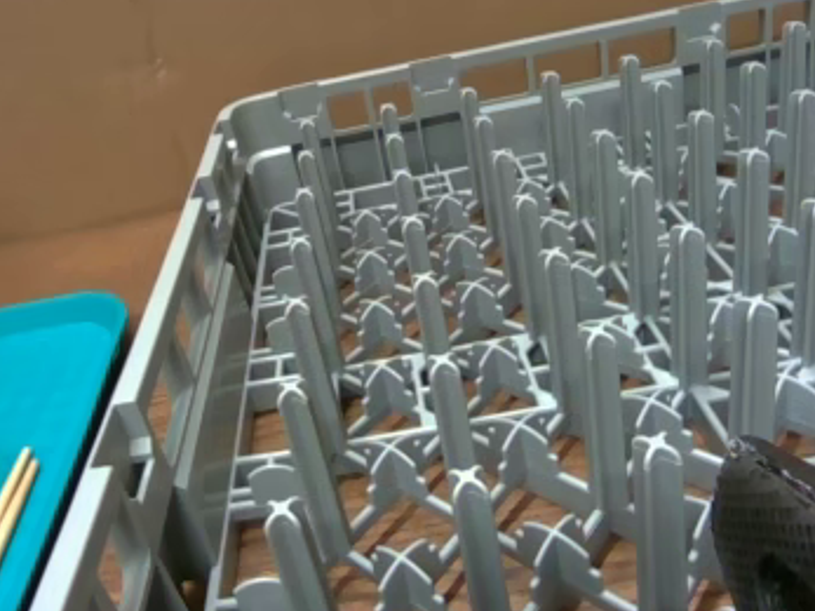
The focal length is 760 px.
Which way to the teal tray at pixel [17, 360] from the tool tip, left or right?
left

Robot self-check: advance 600 mm in gripper direction; still short of the teal tray? Reply YES or NO.
NO

